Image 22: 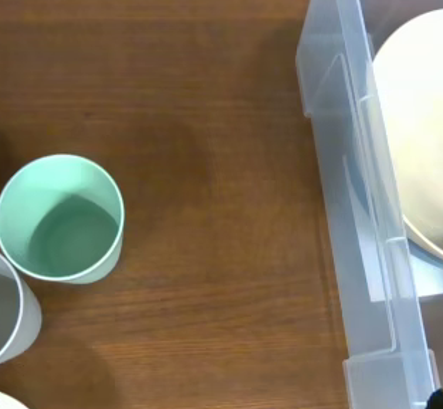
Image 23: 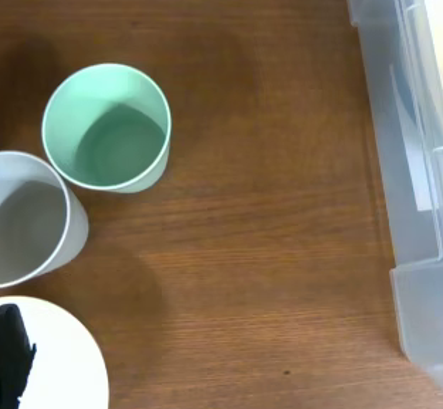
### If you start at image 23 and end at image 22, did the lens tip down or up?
up

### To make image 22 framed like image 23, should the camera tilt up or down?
down

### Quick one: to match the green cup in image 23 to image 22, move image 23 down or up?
down

